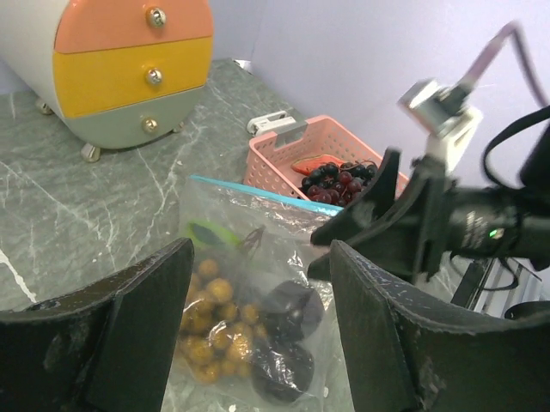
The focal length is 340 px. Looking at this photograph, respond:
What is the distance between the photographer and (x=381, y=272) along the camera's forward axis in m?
0.11

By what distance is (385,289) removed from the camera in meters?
0.09

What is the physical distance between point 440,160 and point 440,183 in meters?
0.03

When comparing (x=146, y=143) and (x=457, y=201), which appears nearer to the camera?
(x=457, y=201)

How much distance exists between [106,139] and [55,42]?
14.3cm

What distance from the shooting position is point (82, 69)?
0.37 meters

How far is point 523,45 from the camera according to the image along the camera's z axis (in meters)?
0.50

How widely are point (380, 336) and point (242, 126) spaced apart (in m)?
0.62

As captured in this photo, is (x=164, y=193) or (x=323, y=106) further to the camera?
(x=323, y=106)

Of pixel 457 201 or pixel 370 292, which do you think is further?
pixel 457 201

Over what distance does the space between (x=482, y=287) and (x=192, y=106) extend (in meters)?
0.57

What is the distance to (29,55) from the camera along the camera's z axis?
0.37m

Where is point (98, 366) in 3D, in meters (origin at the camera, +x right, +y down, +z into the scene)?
(-0.036, 0.033, 0.069)

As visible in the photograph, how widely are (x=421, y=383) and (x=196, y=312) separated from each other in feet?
0.93

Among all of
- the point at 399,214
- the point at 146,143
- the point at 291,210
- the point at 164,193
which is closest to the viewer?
the point at 399,214

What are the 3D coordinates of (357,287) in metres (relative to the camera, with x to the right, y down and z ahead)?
(0.026, 0.024, 0.103)

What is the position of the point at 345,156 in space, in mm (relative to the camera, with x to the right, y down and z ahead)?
(133, -96, 623)

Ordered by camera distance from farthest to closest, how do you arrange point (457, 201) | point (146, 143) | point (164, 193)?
point (146, 143)
point (164, 193)
point (457, 201)

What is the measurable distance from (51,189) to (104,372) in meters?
0.45

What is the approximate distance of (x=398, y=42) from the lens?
0.62 metres

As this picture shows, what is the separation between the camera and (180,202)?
0.47 metres

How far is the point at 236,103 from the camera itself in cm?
70.8

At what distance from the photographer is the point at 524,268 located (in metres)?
0.64
